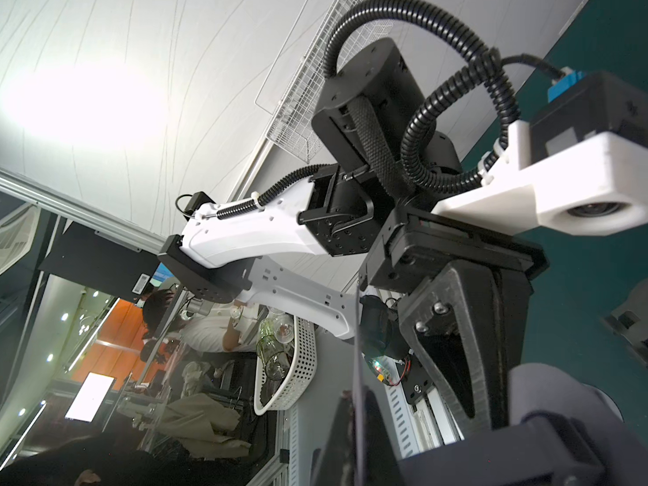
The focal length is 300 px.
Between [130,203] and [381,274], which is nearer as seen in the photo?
[381,274]

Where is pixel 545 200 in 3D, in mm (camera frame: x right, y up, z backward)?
(89, 16, -111)

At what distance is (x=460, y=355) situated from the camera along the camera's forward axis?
6.48 inches

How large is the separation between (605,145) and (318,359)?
84.7 cm

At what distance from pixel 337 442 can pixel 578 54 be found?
75.0 cm

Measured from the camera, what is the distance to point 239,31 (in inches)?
21.51

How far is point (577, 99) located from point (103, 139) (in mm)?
763

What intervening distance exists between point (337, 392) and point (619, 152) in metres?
0.724

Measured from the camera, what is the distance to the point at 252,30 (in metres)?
0.547

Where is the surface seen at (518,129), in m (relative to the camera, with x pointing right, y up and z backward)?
(0.092, 0.050, -0.131)

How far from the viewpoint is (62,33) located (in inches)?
21.41

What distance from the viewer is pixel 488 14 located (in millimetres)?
551

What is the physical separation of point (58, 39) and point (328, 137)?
24.22 inches

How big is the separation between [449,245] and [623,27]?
635mm

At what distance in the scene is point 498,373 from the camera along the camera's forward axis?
0.131m

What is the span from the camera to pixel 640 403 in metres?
0.272

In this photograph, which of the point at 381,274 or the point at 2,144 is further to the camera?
the point at 2,144

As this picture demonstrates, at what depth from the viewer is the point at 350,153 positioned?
0.220 metres

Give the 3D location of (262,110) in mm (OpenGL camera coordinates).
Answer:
(-120, 252, -616)

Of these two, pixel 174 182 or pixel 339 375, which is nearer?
pixel 174 182

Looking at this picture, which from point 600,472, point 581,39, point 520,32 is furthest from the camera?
point 520,32

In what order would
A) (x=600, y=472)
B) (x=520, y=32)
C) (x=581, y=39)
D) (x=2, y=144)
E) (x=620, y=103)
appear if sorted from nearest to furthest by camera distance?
1. (x=600, y=472)
2. (x=620, y=103)
3. (x=581, y=39)
4. (x=520, y=32)
5. (x=2, y=144)

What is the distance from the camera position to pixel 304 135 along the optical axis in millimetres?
630
